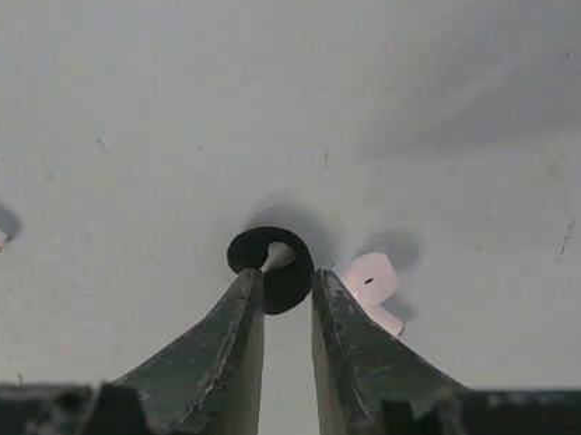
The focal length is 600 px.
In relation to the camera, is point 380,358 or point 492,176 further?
point 492,176

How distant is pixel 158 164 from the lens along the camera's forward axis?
17.5 cm

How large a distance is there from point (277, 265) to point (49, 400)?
15.1 cm

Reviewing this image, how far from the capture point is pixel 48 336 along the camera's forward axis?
0.195 meters

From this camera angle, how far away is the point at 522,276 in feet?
0.627

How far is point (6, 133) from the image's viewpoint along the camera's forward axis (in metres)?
0.171

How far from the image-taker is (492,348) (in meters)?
0.201

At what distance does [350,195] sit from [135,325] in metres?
0.081

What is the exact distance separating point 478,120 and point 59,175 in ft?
0.402

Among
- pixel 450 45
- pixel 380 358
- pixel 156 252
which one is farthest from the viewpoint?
pixel 156 252

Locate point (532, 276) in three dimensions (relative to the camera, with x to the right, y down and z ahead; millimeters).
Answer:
(77, 19, 191)

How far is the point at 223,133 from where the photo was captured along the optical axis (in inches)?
6.79

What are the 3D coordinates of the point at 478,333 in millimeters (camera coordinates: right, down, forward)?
(62, 38, 198)

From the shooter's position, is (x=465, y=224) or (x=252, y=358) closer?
(x=252, y=358)

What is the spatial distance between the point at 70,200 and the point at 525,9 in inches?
5.51

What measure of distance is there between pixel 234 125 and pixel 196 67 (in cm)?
1.9

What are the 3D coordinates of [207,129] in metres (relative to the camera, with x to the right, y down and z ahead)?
(-0.024, -0.025, 0.172)

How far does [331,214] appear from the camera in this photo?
182mm

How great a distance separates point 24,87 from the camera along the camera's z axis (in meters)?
0.166

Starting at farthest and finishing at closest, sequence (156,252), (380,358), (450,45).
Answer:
(156,252) → (450,45) → (380,358)

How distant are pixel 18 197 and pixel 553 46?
160mm

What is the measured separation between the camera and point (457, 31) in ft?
0.537
